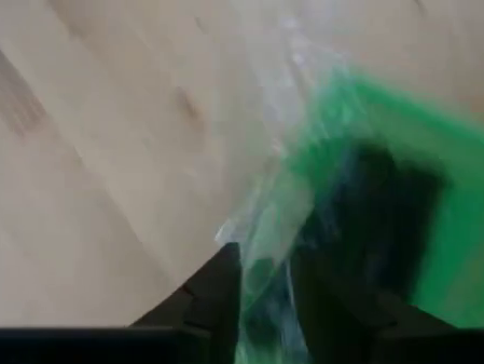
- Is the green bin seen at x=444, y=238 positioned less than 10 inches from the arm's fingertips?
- yes
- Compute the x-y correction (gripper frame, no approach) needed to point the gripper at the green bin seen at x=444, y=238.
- right: 3.9 inches, then down: 1.1 inches
